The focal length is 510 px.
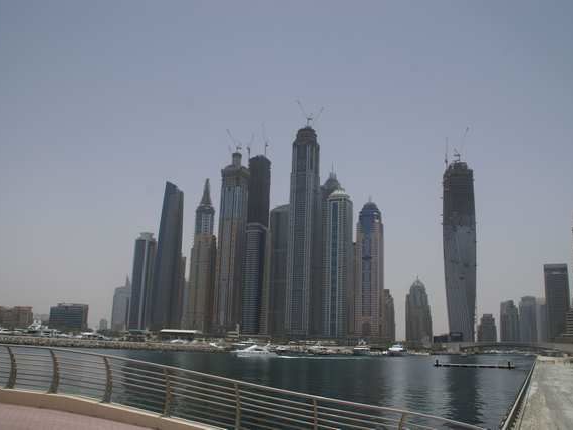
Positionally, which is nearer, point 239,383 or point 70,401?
point 239,383

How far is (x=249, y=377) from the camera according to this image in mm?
76190

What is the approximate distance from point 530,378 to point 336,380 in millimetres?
27210

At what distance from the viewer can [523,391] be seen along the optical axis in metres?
40.6

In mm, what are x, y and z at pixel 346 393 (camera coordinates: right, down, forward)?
(6655, 19758, 56580)

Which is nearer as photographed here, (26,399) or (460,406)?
(26,399)

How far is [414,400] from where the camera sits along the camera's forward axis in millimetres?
53440

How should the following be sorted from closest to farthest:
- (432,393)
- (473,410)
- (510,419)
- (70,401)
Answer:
(70,401) < (510,419) < (473,410) < (432,393)

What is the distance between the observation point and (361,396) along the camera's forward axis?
5438 centimetres

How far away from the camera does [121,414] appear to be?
39.0 ft

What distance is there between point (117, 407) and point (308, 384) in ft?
189

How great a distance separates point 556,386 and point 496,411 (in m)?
5.62

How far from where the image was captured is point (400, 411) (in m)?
8.93

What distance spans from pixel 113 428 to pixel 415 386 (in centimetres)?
6643

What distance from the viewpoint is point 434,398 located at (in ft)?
184

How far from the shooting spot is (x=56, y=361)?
12855 mm

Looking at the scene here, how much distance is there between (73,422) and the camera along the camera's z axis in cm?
1144

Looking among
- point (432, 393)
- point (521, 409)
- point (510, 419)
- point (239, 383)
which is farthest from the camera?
point (432, 393)

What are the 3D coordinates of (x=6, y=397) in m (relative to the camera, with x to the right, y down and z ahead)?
(-7.26, 4.75, 13.36)

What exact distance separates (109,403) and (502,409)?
4454 centimetres

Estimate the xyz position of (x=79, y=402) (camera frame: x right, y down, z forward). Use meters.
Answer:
(-5.05, 4.59, 12.56)

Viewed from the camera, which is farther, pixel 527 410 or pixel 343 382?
pixel 343 382

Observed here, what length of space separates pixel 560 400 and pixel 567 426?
12872 millimetres
